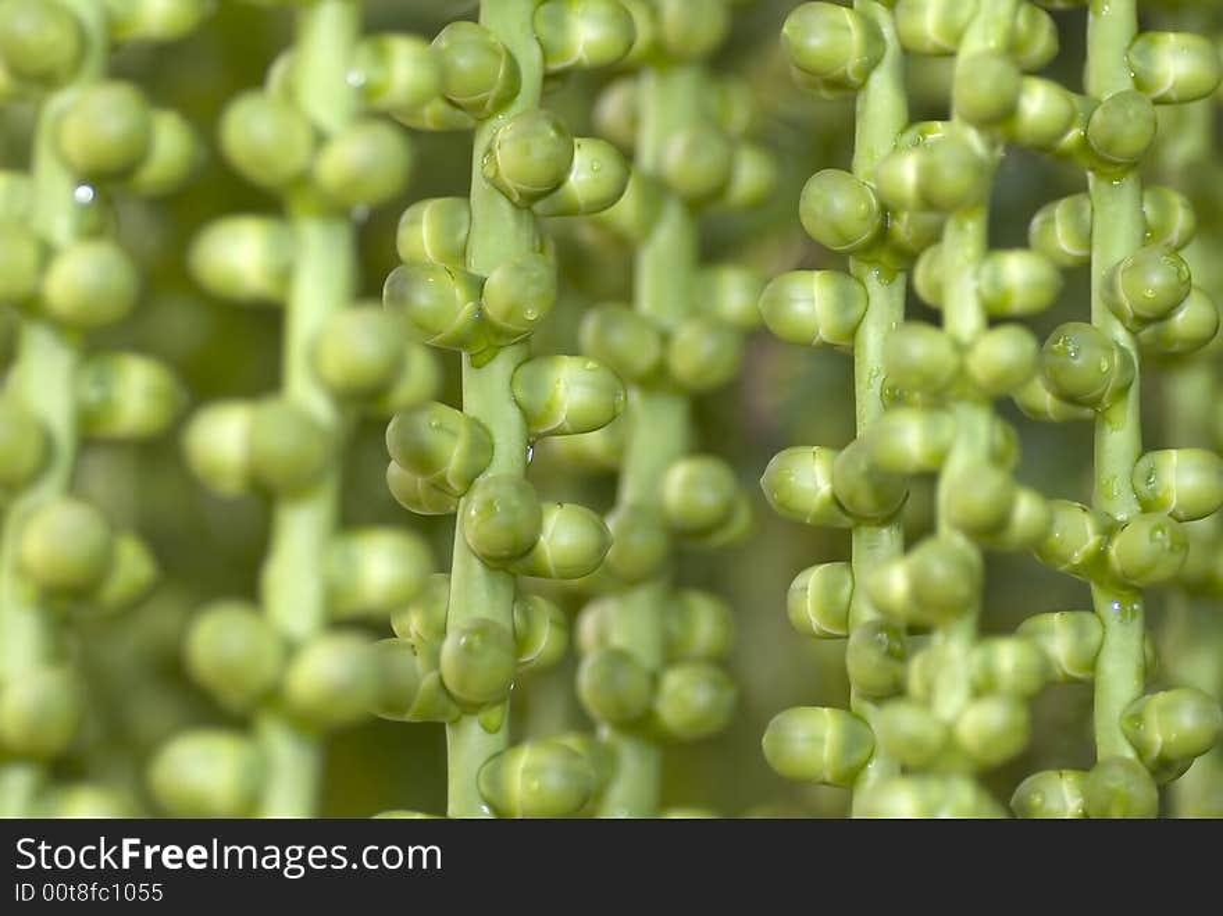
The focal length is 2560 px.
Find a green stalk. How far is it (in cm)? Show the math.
Position in the image: (655, 421)
Edges: (633, 816), (677, 66)
Apparent size = sqrt((677 - 633)**2 + (816 - 66)**2) = 751 px
True size ~ 7.2 cm
Distance = focal length * true size / apparent size = 2560 * 7.2 / 751 = 24.5 cm
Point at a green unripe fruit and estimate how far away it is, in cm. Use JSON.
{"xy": [538, 780], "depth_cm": 20.2}
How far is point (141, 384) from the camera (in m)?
0.185
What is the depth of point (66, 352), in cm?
18.3
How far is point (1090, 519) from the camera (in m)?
0.207
